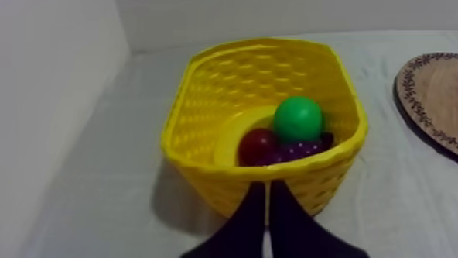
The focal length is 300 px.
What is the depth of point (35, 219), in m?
0.31
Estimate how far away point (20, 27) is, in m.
0.32
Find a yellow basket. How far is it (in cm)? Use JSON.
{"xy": [247, 73], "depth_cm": 40.7}
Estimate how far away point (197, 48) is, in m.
0.65
